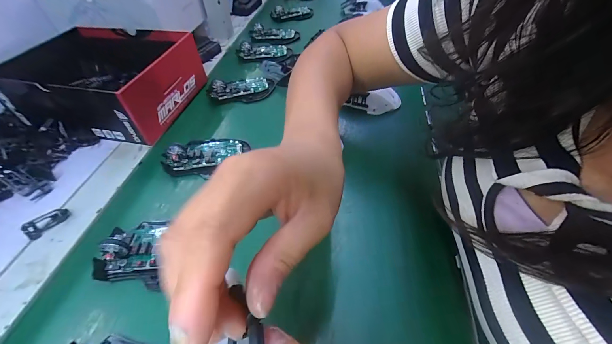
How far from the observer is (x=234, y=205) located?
11.0 cm

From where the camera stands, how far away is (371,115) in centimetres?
42.8

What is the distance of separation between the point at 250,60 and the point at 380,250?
0.47 metres

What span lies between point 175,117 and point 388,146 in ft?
1.13

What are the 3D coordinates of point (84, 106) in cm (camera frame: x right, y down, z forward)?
(-30.4, -8.9, 37.0)

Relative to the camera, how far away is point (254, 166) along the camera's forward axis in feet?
0.41

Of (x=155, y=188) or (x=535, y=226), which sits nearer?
(x=535, y=226)

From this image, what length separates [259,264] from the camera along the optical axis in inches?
5.25

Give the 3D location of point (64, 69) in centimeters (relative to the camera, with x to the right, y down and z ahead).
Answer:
(-44.0, -18.7, 49.1)

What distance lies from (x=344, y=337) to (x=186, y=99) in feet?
1.41

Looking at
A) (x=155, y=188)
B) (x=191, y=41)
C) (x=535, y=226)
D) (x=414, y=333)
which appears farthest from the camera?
(x=191, y=41)

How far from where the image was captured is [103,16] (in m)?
0.49

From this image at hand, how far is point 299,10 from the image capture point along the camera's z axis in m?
0.72

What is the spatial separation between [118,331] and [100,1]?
52.6cm

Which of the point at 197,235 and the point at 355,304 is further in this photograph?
the point at 355,304

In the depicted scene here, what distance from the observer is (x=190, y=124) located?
1.479 ft

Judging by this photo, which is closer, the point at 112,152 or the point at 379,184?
the point at 379,184

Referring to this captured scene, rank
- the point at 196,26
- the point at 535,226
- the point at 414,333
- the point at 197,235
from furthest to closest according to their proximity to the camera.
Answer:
1. the point at 196,26
2. the point at 414,333
3. the point at 535,226
4. the point at 197,235

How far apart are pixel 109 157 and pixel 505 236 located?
0.47m

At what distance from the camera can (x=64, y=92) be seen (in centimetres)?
35.4

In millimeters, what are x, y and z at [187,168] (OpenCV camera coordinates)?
(-157, -4, 359)

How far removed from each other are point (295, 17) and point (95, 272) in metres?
0.69

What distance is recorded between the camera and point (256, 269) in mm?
133
